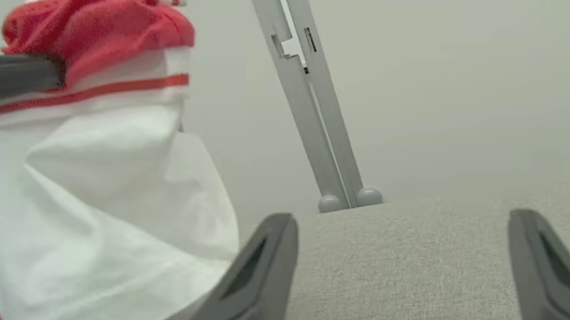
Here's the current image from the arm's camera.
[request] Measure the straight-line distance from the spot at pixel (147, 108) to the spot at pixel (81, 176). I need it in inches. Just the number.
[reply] 1.2
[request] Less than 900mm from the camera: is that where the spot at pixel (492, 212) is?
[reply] Yes
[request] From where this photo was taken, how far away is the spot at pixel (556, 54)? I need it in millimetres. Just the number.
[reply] 690
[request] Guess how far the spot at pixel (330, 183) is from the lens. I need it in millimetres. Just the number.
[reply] 868
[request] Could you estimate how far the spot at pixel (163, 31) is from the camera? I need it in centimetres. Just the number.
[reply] 18.6
